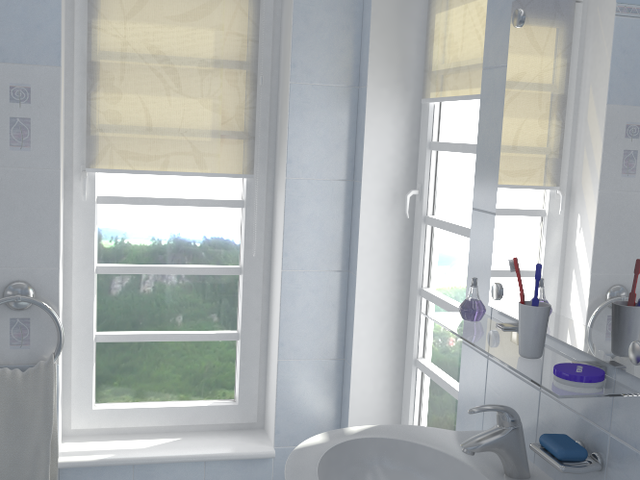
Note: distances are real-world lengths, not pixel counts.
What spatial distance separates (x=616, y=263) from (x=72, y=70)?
2176 mm

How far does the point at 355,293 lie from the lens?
10.0ft

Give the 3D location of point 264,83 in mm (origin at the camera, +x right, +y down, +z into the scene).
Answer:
(-205, -578, 3162)

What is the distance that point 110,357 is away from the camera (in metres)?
3.18

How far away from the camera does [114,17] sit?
9.83ft

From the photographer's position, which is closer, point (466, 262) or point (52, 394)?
point (466, 262)

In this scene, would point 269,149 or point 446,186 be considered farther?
point 269,149

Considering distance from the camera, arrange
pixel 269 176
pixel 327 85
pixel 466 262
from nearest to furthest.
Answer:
pixel 466 262, pixel 327 85, pixel 269 176

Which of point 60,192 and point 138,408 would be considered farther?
point 138,408

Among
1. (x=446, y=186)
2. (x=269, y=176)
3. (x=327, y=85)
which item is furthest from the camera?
(x=269, y=176)

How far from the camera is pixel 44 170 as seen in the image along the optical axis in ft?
9.33

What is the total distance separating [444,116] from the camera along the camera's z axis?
9.25 feet

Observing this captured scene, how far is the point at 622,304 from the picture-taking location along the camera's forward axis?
144 centimetres

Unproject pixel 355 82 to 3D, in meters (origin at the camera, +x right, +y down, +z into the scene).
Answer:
(0.13, -0.56, 3.05)

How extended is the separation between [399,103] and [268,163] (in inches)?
22.0

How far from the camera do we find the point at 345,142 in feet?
10.1

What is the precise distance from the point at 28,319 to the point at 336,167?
118 cm

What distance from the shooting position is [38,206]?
2.85 meters

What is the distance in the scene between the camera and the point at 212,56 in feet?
10.1

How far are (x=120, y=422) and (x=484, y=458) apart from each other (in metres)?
1.82

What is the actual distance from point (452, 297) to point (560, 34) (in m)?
1.20

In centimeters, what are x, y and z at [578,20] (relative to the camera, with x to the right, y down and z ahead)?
(49, -41, 160)

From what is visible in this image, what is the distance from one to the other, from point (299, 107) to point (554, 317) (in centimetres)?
158
